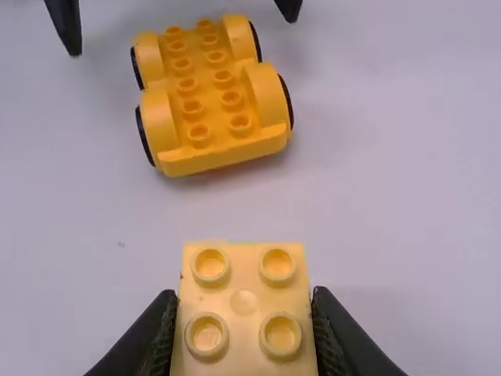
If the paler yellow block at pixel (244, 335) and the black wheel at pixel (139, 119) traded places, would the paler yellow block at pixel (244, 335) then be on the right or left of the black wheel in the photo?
Left
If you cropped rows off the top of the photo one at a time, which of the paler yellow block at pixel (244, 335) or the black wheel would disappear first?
The black wheel
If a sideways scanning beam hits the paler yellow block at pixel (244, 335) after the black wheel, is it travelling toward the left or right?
Right
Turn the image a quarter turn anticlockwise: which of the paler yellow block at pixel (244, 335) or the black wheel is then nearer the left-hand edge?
The black wheel
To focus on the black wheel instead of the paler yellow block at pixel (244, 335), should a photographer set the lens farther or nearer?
Farther
